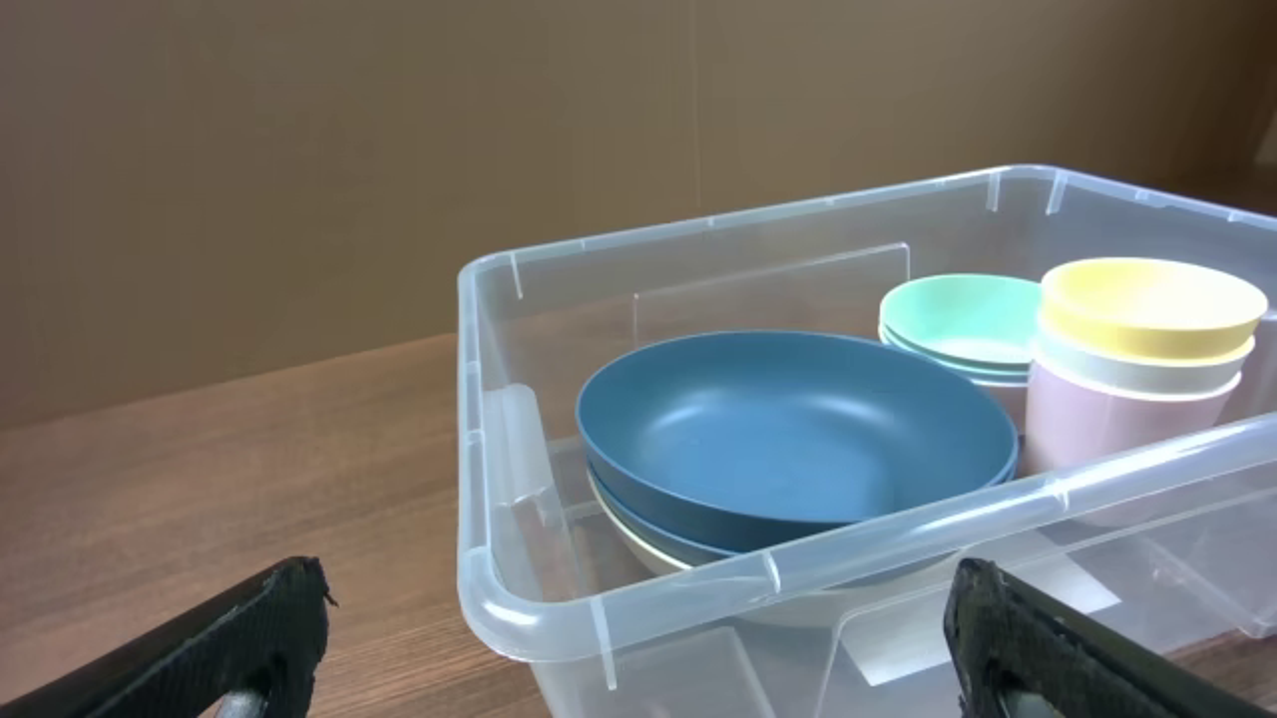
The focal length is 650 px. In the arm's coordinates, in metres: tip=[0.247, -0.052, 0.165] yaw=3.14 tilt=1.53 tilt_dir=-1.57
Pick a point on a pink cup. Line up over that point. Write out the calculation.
Pink cup: at (1098, 423)
Where the gripper would land: below the picture
Offset right in the picture ~ 0.189 m
Offset up in the picture ~ 0.163 m
Picture right, in the arm's axes = (cos(yaw), sin(yaw)) = (cos(3.14), sin(3.14)) = (-1.000, 0.002)
Picture up, in the arm's axes = (-sin(yaw), cos(yaw)) = (-0.002, -1.000)
Move = offset right * picture right + offset up * picture up = 0.189 * (-1.000, 0.002) + 0.163 * (-0.002, -1.000) = (-0.189, -0.163) m
New position = tip + move = (0.247, -0.052) + (-0.189, -0.163) = (0.058, -0.215) m
Length of the move = sqrt((-0.189)**2 + (-0.163)**2) = 0.250 m
Already lined up (within 0.02 m)? 0.250 >= 0.02, so no
